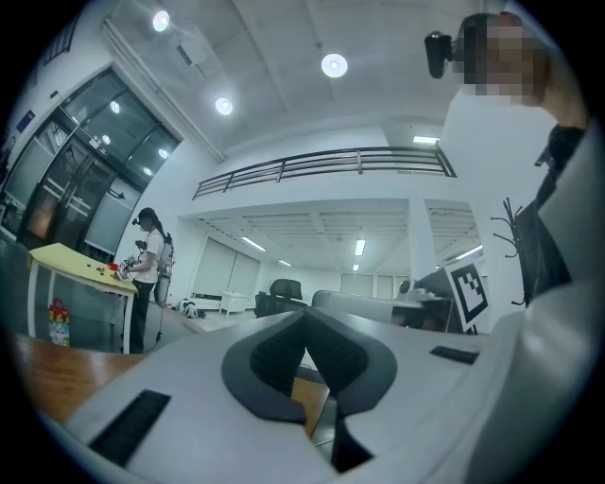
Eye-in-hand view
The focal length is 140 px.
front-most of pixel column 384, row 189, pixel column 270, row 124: pixel column 384, row 189
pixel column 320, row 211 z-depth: 2.62 m
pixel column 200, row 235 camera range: 3.86 m
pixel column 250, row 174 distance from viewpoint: 2.95 m
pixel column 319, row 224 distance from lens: 2.84 m
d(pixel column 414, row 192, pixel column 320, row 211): 1.56 m
